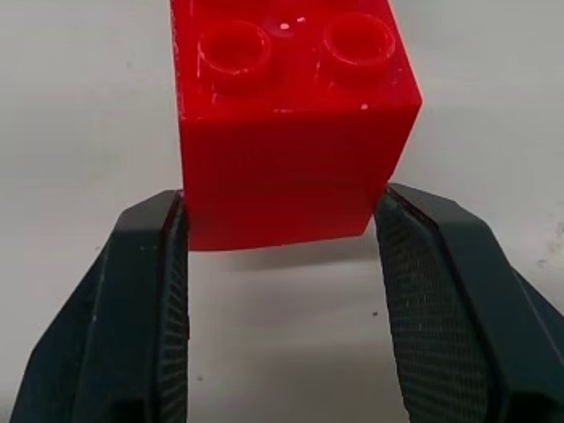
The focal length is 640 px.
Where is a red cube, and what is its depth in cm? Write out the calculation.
Pixel: (299, 102)
Opposite edges: (177, 99), (415, 81)
Span in the image = sqrt((415 - 177)**2 + (99 - 81)**2) = 239 px
Actual span ~ 3.0 cm
Distance from the camera = focal length * actual span / span in the image = 640 * 3.0 / 239 = 8.0 cm
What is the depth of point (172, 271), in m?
0.075
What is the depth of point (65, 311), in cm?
6.9
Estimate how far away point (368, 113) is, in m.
0.080
